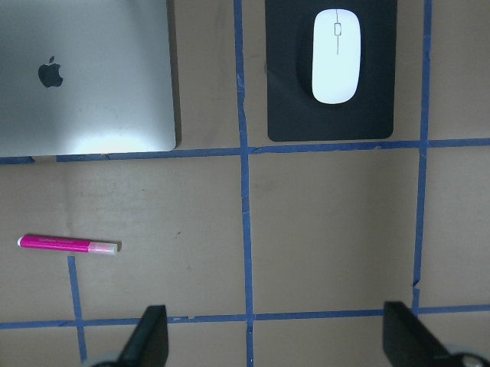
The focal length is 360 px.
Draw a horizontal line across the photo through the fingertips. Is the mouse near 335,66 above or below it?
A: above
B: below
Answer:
A
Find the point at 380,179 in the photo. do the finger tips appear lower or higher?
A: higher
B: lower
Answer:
B
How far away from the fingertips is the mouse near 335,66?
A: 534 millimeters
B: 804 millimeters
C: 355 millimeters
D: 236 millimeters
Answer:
C
